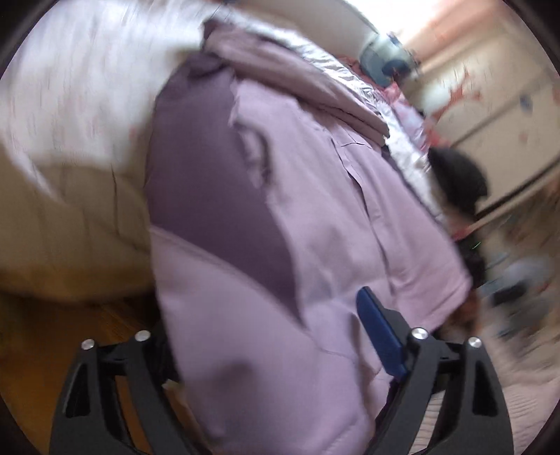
Operator: If you measured straight from point x=396, y=78 to point x=377, y=125 with a ruler, what would you get?
Robot: Approx. 138.7 centimetres.
Operator: How far into the scene is point x=131, y=194, counting from the camera?
Robot: Approx. 15.3 centimetres.
Operator: Looking at this photo, is point x=396, y=78 or point x=377, y=125 farther from where the picture was taken?
Robot: Point x=396, y=78.
Operator: Please report the distance between the lens and point x=442, y=128.
Robot: Approx. 123.8 centimetres.
Operator: What's the length of the vector from point x=442, y=128 to point x=412, y=354?
Robot: Approx. 196.3 centimetres.
